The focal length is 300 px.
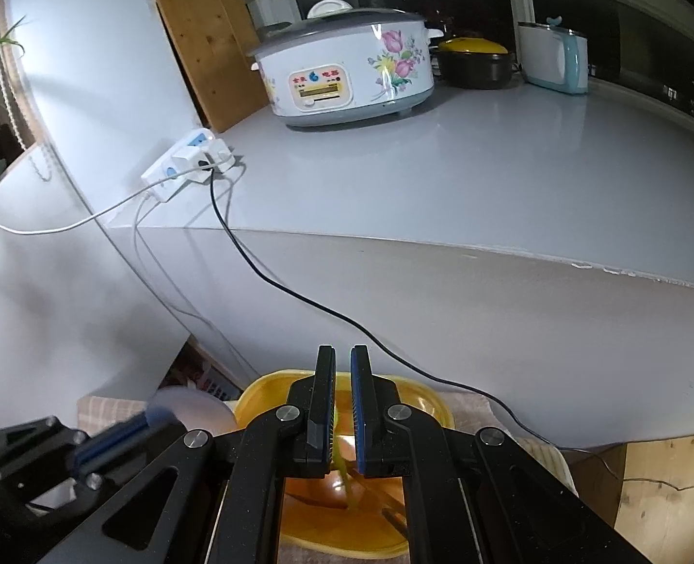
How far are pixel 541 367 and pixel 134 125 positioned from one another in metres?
0.68

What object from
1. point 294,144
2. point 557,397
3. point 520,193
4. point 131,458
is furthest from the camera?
point 294,144

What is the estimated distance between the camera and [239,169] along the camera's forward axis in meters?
0.35

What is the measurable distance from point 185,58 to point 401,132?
1.559 feet

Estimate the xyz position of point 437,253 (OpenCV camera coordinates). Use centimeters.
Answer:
(5.8, -1.8, 18.5)

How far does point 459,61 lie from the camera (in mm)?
401

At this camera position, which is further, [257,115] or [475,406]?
[257,115]

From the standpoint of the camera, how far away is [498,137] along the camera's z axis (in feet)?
0.89

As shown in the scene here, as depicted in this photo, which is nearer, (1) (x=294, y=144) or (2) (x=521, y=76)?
(1) (x=294, y=144)

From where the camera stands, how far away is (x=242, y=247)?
0.26 meters

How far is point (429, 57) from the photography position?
1.056ft

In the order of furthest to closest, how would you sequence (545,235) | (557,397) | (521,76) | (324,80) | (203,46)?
(521,76), (203,46), (324,80), (557,397), (545,235)

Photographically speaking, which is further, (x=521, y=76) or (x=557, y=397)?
(x=521, y=76)

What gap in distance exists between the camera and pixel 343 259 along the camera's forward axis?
22.2 cm

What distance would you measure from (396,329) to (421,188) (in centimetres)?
12.4

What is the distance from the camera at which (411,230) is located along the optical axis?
0.19m

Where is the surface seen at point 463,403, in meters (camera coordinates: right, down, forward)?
(0.128, 0.132, 0.289)

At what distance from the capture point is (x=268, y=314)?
354mm

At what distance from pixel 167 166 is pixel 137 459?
36.9 centimetres

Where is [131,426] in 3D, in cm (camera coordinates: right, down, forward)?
(-8.7, 5.9, 8.7)

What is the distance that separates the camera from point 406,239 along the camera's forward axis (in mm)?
189

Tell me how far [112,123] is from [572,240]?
62.2cm

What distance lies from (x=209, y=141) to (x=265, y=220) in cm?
19.0
